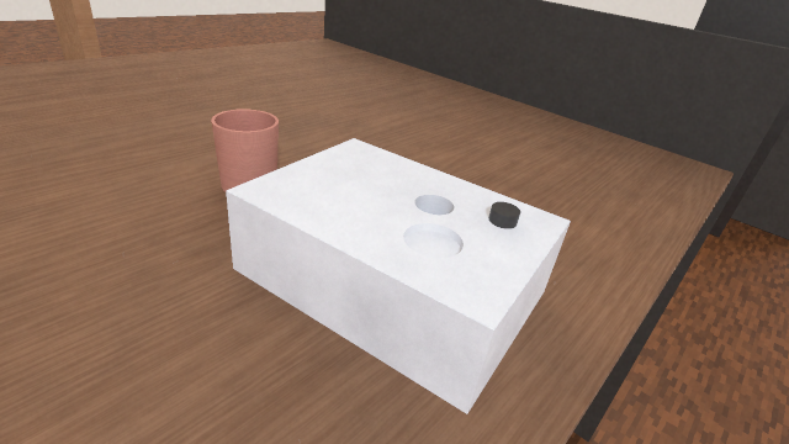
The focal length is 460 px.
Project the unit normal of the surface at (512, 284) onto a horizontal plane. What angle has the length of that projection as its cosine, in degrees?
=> around 90°
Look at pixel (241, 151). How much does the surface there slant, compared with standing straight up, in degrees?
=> around 2°
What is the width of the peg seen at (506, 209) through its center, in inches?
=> around 0.8 inches
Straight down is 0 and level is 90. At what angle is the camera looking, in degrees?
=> around 58°
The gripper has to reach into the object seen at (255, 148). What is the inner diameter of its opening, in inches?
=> around 2.2 inches
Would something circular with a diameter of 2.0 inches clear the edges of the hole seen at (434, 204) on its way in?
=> nope
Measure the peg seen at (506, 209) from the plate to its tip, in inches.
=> around 0.4 inches
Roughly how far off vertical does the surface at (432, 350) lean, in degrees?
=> around 0°
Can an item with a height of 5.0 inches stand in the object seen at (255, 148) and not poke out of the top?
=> nope
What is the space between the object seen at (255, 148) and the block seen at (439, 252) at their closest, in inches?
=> around 2.6 inches
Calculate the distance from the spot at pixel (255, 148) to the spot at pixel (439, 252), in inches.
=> around 8.8 inches
